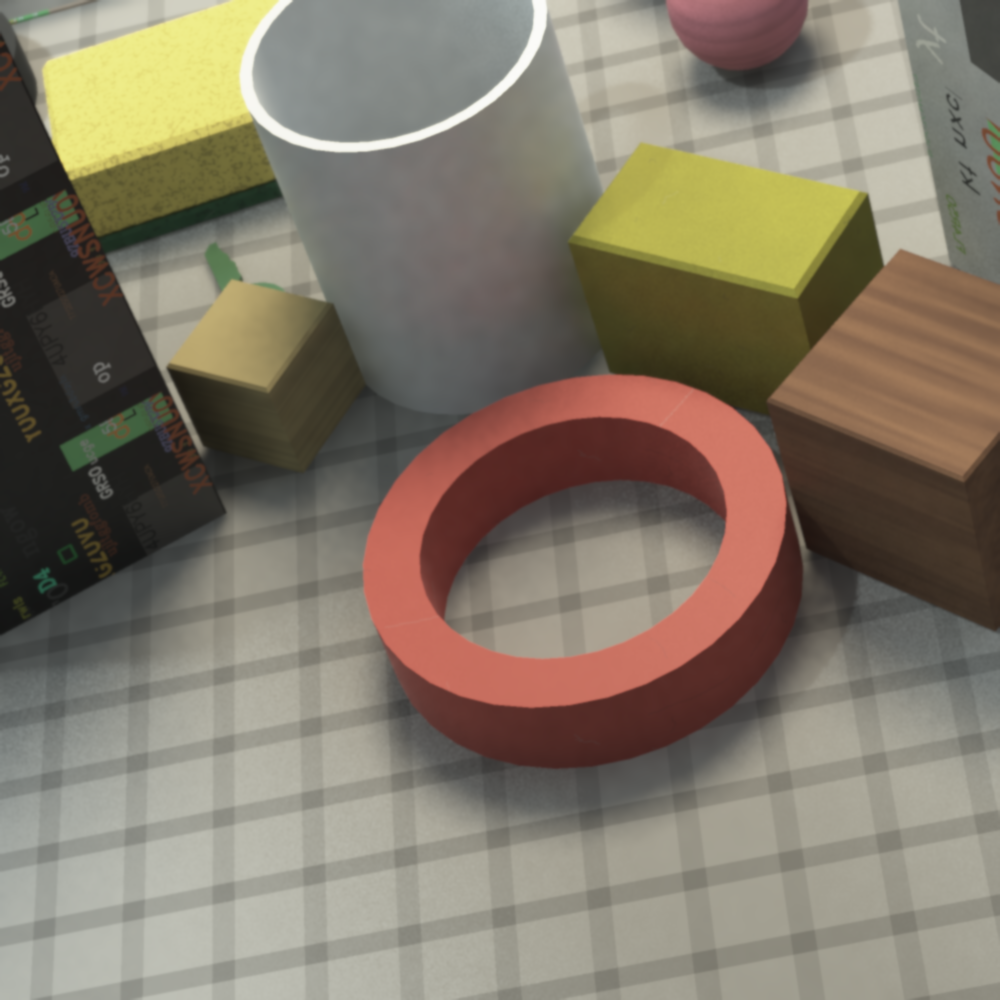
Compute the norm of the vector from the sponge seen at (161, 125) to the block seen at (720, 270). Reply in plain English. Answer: Straight-line distance, the sponge seen at (161, 125) to the block seen at (720, 270): 0.199 metres.
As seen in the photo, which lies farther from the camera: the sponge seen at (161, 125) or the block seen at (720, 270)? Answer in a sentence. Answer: Ranking the sponge seen at (161, 125) and the block seen at (720, 270) by depth, the farther comes out as the sponge.
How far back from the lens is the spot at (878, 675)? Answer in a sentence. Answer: The spot at (878, 675) appears at a camera distance of 0.738 metres.
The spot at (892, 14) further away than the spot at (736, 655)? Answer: Yes
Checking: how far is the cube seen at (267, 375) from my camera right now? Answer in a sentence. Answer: The camera is separated from the cube seen at (267, 375) by 0.808 metres.
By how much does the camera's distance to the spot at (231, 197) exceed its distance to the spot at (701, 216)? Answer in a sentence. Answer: The depth offset of the spot at (231, 197) relative to the spot at (701, 216) is 0.121 metres.
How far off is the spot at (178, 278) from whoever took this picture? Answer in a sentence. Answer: The spot at (178, 278) appears at a camera distance of 0.893 metres.
